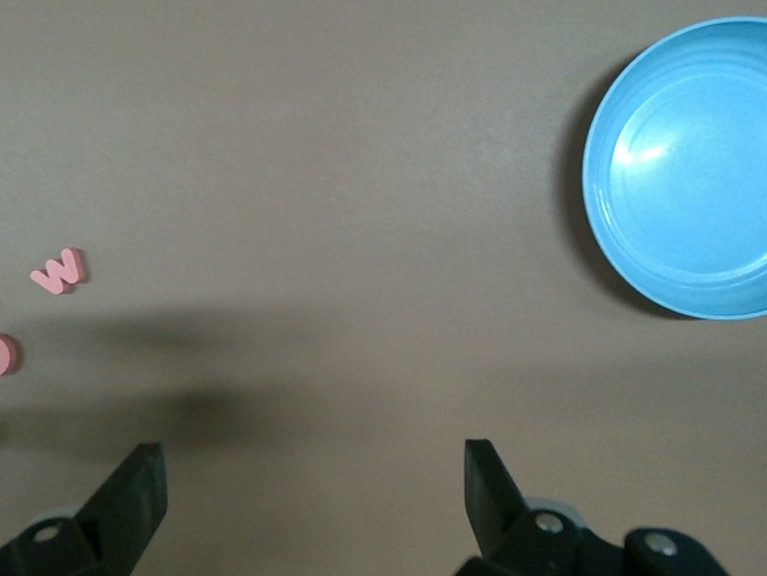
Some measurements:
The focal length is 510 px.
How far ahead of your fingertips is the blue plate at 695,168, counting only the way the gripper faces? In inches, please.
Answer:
7.9
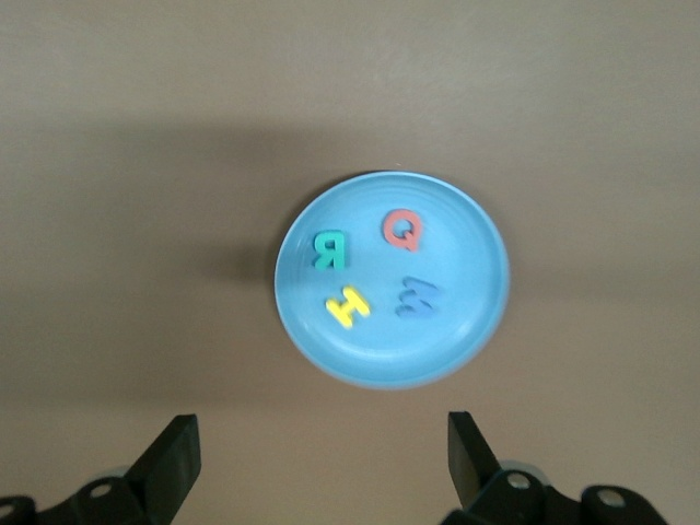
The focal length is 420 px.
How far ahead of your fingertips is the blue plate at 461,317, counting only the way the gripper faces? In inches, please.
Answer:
8.8
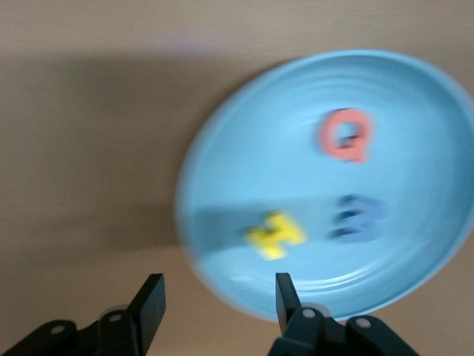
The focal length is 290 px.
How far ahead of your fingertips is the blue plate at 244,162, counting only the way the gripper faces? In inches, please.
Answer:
1.3
